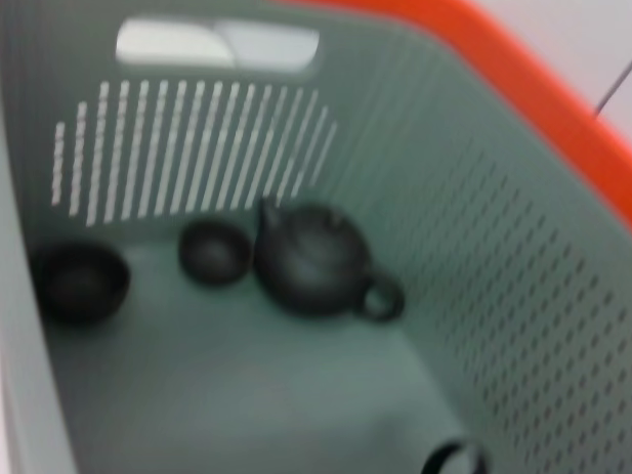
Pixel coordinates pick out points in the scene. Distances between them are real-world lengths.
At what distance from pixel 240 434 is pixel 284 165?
17.8 cm

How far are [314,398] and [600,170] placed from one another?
0.208 meters

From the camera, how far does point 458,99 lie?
1.225 ft

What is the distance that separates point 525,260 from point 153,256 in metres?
0.235

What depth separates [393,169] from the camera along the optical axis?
1.395 feet

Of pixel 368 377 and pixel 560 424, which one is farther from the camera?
pixel 368 377

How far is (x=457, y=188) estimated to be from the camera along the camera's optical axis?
0.382 m

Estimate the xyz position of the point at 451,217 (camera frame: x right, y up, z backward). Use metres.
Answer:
(0.085, 0.012, -0.389)

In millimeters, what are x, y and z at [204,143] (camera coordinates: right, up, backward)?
(-68, 57, -378)

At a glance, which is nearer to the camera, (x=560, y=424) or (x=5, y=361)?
(x=5, y=361)

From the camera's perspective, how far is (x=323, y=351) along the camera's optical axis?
1.346 ft

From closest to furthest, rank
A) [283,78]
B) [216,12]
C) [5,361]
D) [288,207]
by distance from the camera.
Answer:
[5,361] < [216,12] < [283,78] < [288,207]

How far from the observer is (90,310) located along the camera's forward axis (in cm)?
35.5

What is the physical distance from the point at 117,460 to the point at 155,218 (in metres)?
0.150

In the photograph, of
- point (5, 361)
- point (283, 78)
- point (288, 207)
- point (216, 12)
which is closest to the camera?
point (5, 361)

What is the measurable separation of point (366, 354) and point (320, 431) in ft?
0.233

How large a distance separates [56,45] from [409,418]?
0.292m

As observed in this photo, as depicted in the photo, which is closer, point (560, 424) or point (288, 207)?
point (560, 424)

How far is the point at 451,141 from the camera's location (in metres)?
0.381

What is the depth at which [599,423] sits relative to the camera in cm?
31.9

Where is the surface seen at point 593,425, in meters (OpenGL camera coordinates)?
(0.144, -0.098, -0.322)

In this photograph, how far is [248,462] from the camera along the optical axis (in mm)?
338

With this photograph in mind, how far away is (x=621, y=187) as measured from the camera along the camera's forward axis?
0.301m
